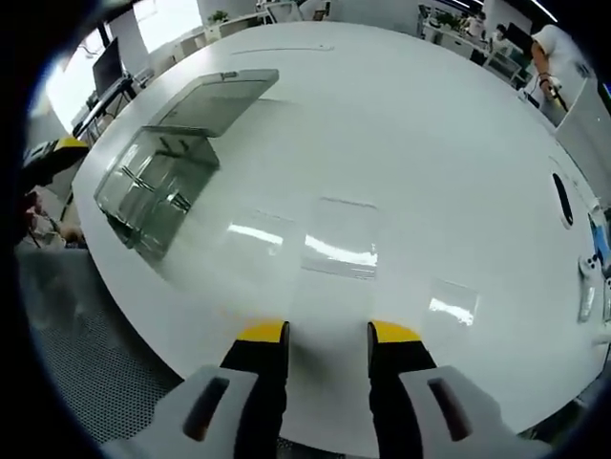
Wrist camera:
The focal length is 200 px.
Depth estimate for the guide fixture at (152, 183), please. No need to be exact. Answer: ~0.17 m
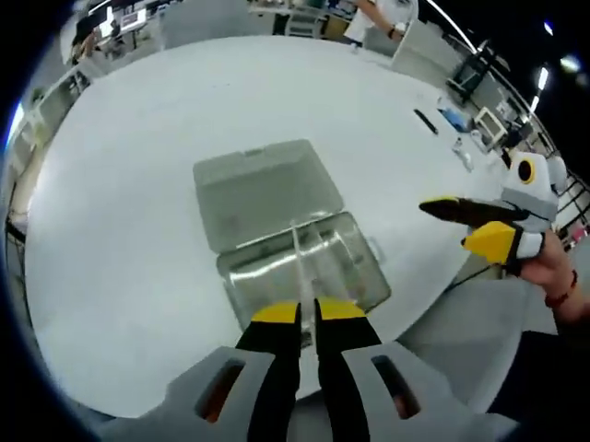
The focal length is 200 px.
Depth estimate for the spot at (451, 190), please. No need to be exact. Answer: ~0.39 m
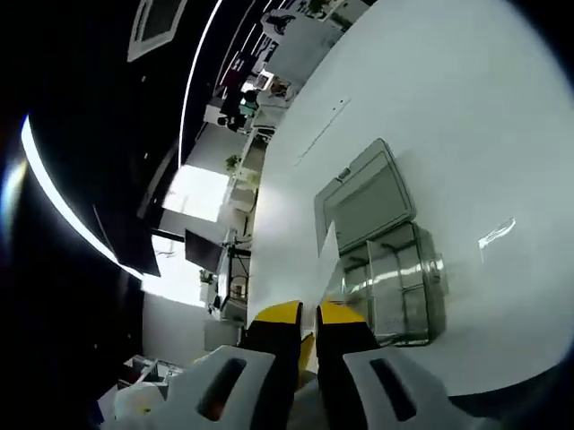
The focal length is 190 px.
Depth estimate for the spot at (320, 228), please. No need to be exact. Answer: ~0.30 m
